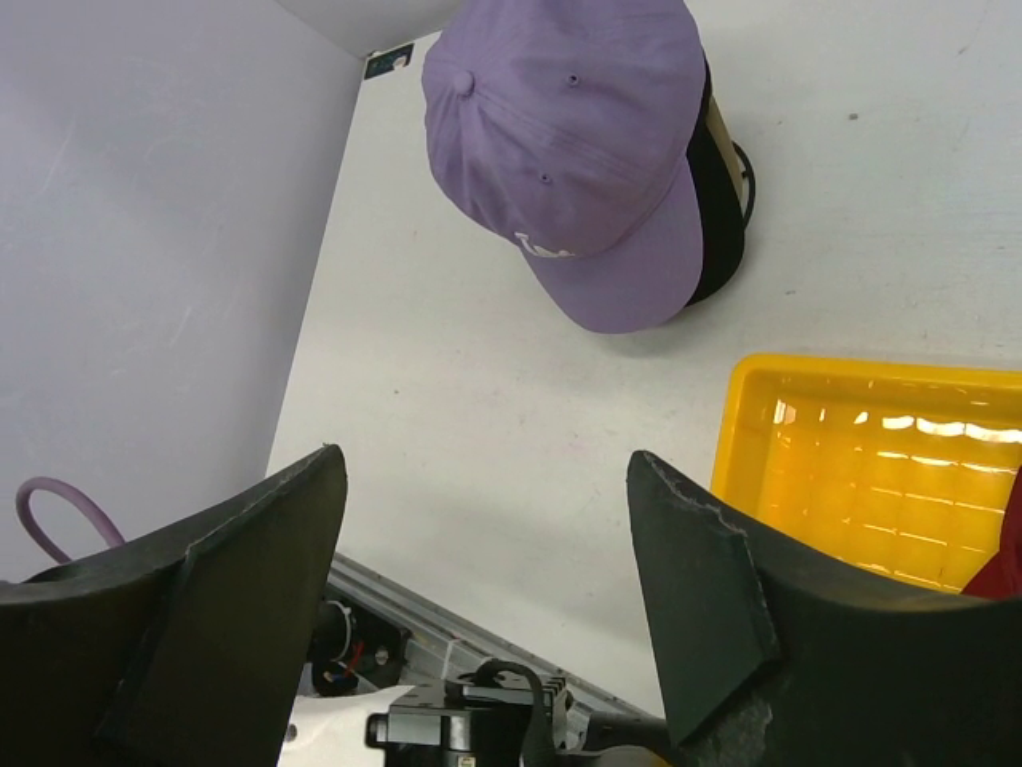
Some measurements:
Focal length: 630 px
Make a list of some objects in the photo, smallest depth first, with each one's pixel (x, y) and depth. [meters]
- purple baseball cap: [561, 128]; 0.362 m
- yellow plastic basket: [899, 472]; 0.409 m

